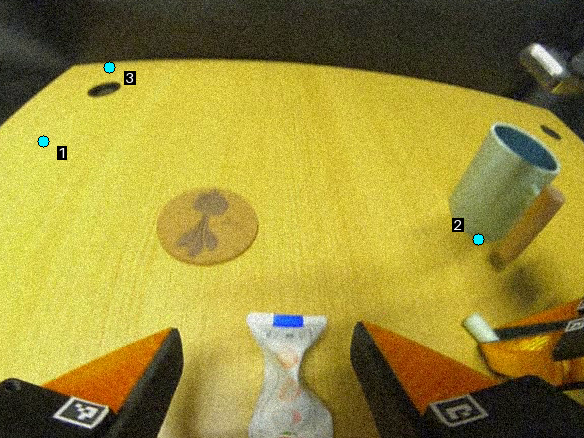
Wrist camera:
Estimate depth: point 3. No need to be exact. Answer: Approximately 46 cm.
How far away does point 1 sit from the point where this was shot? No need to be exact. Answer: Depth: 30 cm.
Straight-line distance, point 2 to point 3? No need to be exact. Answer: Just about 63 cm.
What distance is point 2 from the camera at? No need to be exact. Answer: 27 cm.
